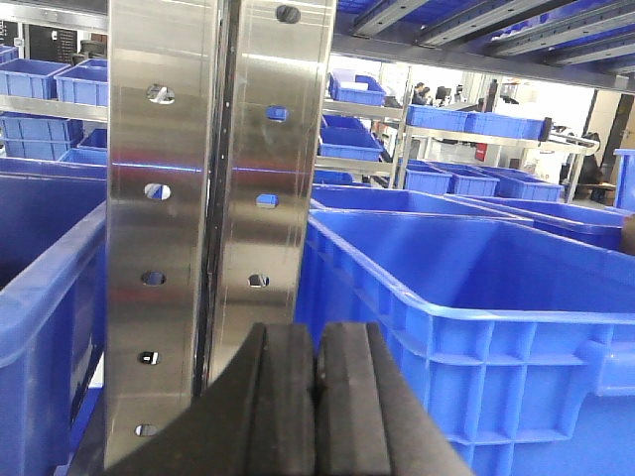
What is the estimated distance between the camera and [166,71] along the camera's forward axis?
0.755 ft

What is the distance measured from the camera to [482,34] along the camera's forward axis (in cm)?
99.6

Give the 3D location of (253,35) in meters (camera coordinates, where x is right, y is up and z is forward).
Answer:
(-0.025, 0.086, 0.237)

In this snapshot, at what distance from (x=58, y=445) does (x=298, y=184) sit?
221 millimetres

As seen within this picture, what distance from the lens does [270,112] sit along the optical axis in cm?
24.8

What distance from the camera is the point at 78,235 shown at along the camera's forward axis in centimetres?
31.0

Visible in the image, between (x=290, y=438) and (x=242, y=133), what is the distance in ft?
0.62

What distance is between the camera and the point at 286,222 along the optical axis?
0.27 metres

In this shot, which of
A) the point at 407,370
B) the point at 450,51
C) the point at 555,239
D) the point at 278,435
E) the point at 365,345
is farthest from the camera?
the point at 450,51

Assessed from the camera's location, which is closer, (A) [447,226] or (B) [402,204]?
(A) [447,226]

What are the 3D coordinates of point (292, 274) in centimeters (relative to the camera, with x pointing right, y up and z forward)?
(-0.8, -3.4, 27.7)

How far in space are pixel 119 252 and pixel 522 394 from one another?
0.769 feet

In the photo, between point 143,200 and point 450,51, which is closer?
point 143,200

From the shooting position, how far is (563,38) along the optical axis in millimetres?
878

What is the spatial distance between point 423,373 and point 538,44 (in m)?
0.87

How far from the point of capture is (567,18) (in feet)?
2.76

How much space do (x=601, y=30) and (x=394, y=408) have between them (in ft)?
3.04

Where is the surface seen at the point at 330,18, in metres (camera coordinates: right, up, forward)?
(0.013, 0.101, 0.254)

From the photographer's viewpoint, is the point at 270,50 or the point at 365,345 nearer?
the point at 365,345

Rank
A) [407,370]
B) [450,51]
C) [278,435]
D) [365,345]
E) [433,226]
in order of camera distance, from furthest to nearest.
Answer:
[450,51], [433,226], [407,370], [365,345], [278,435]

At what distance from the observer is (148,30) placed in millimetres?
223

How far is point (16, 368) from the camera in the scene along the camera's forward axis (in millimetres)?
198

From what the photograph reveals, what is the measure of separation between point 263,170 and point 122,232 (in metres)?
0.08
